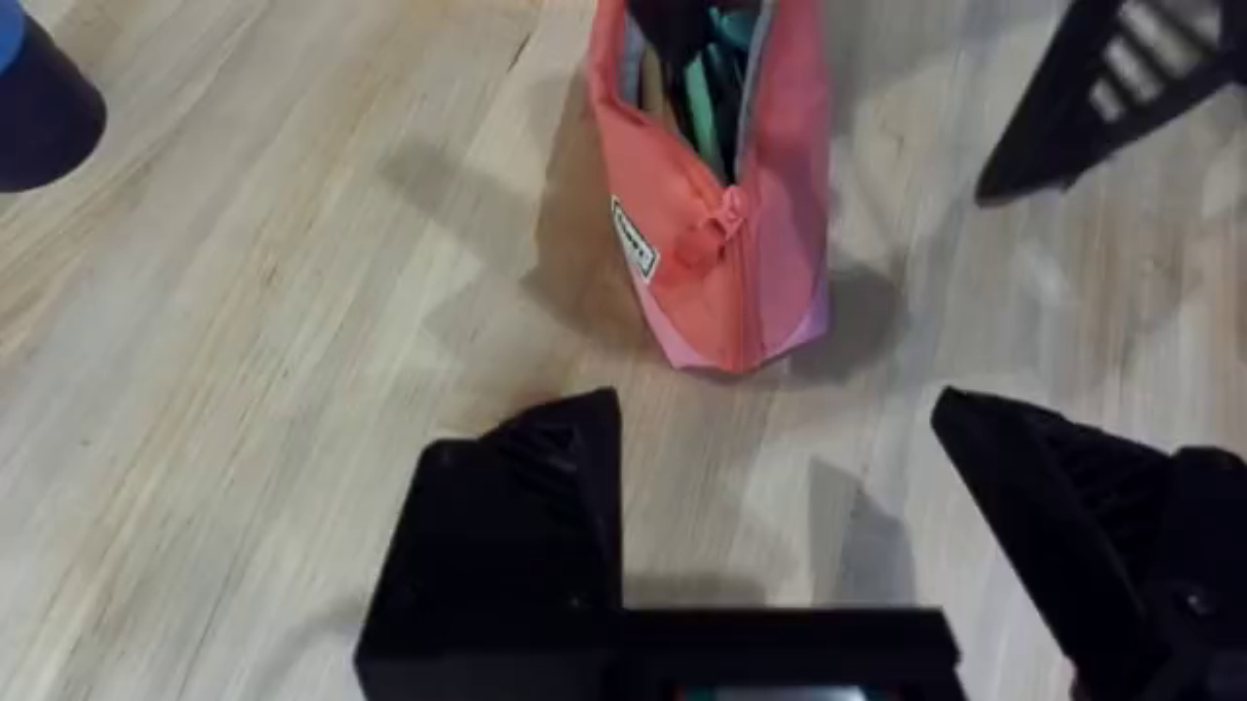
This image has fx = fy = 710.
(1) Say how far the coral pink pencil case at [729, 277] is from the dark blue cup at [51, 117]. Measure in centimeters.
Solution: 31.4 cm
